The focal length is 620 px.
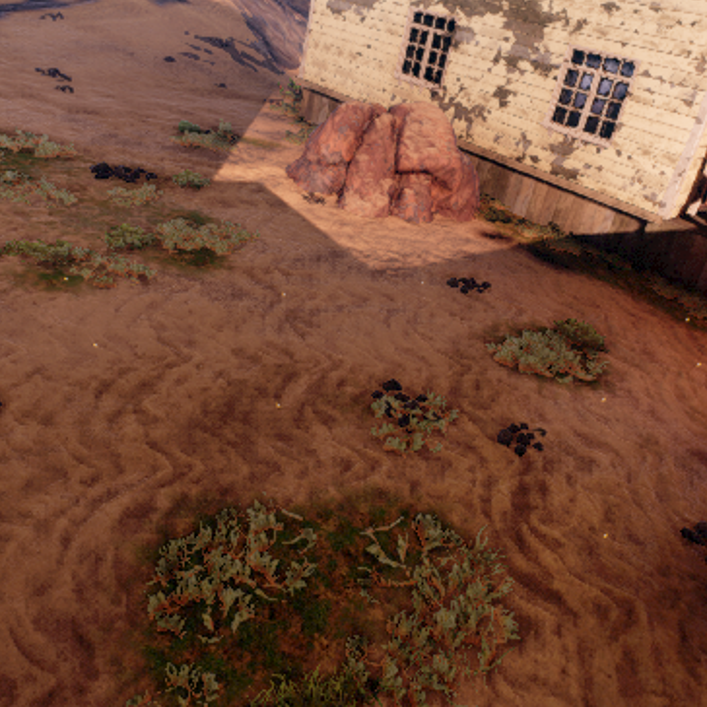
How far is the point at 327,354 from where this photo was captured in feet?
20.6

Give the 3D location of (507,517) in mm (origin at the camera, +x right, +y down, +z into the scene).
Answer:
(1165, 1180, 4806)

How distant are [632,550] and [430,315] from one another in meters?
3.51

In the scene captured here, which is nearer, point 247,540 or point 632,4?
point 247,540

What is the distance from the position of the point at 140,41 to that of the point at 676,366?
1739 centimetres

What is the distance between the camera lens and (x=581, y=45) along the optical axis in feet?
33.2

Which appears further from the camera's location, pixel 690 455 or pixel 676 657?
pixel 690 455

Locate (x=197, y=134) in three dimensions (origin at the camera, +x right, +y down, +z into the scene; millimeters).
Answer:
(-3077, -4367, 12003)

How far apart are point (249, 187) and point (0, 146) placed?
3665mm

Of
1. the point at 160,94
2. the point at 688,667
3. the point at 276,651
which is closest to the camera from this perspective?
the point at 276,651

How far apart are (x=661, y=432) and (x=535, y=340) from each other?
164 centimetres

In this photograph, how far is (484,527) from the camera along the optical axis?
4.43 m

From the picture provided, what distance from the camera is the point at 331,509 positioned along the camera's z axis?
14.9 ft

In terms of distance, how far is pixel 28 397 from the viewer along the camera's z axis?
4.96 meters

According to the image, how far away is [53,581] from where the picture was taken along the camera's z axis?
12.4 feet

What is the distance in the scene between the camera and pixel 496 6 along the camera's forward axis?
11090 mm

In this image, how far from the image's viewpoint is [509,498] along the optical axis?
497cm

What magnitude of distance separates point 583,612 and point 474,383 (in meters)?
2.53

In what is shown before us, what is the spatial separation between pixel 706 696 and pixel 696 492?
2018 millimetres

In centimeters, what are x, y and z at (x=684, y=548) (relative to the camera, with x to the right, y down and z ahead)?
(254, 145, 487)

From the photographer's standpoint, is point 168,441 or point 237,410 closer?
point 168,441

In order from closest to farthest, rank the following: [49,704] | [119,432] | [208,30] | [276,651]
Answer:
1. [49,704]
2. [276,651]
3. [119,432]
4. [208,30]

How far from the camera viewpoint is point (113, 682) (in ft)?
11.1
